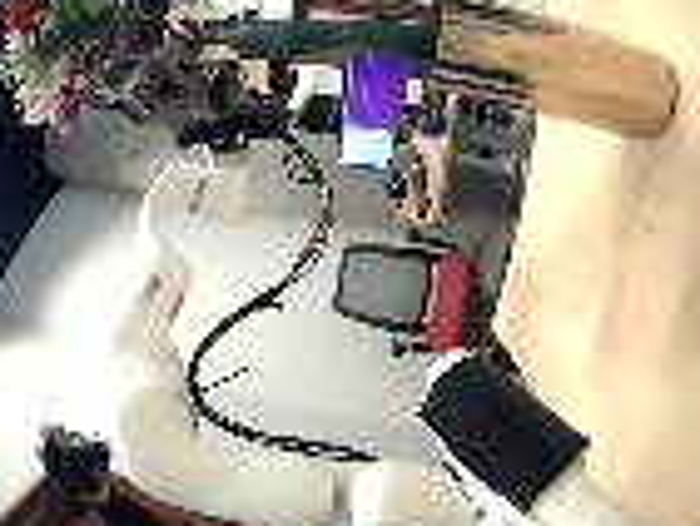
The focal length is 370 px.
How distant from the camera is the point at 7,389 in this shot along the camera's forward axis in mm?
1475

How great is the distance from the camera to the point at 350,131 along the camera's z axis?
2.040 meters

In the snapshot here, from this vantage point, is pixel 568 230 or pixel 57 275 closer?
pixel 568 230

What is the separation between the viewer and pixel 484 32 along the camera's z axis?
313 millimetres

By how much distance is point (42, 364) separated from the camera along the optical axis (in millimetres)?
1653

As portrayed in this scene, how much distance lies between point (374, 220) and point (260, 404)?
1313 mm

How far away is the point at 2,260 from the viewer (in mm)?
2200

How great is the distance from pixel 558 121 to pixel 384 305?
1.546 metres

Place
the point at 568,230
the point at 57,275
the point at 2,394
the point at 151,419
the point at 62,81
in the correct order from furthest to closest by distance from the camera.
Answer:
the point at 57,275 → the point at 2,394 → the point at 568,230 → the point at 151,419 → the point at 62,81

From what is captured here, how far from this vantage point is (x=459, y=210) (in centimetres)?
245.7

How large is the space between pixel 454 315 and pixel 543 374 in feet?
3.947

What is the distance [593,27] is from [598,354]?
47.8 cm

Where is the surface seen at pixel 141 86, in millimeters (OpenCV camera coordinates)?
(-191, -162, 290)

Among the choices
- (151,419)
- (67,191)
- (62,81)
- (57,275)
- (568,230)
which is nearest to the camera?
(62,81)

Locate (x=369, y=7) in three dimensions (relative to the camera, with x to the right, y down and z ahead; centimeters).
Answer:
(27.9, -262.2, 338.5)

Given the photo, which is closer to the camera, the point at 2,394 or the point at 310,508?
the point at 310,508

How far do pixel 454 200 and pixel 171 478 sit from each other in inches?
92.82

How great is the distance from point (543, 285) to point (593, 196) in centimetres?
17.5

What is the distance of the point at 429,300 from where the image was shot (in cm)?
198.8

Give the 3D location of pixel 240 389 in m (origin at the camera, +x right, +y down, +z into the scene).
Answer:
(-0.557, 0.677, 1.889)

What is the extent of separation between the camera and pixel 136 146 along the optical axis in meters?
2.222

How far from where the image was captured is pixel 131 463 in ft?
1.172

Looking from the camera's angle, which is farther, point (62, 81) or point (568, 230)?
point (568, 230)
